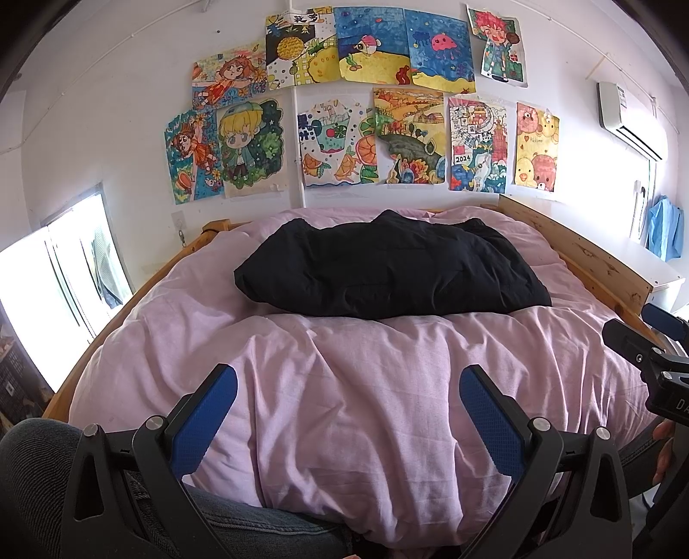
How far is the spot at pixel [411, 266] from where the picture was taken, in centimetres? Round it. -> About 35 cm.
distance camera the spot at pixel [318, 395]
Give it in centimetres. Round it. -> Estimated at 22 cm.
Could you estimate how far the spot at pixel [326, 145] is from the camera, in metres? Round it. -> Around 0.85 m.
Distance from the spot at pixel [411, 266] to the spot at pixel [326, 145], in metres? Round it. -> Around 0.71 m.
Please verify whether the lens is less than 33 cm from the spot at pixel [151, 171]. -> no
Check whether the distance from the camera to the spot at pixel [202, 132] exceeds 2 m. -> no
